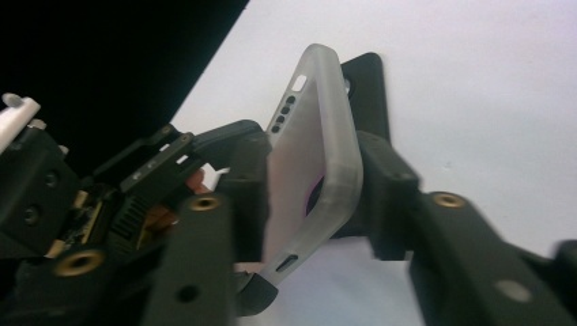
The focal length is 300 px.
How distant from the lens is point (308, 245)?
0.283ft

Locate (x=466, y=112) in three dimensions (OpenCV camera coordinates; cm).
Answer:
(12.4, -3.5, 20.5)

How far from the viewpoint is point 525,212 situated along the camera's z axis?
0.538ft

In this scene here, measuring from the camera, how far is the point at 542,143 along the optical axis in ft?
0.56

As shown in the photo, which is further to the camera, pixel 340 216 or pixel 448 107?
pixel 448 107

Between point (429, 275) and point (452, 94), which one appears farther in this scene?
point (452, 94)

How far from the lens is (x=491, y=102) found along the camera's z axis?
0.20 m

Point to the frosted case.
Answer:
[316,136]

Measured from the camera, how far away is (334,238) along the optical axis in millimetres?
227

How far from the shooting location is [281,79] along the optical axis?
1.134ft

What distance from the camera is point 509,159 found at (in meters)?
0.18

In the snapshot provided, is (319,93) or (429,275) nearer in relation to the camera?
(429,275)

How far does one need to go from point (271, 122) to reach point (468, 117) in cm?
14.1

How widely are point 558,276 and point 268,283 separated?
0.264 feet

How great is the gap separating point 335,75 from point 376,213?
48 mm

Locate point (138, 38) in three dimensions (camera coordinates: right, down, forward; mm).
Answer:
(-249, -207, 488)

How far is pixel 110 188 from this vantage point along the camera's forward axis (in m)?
0.16

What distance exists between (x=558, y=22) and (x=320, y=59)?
0.20m
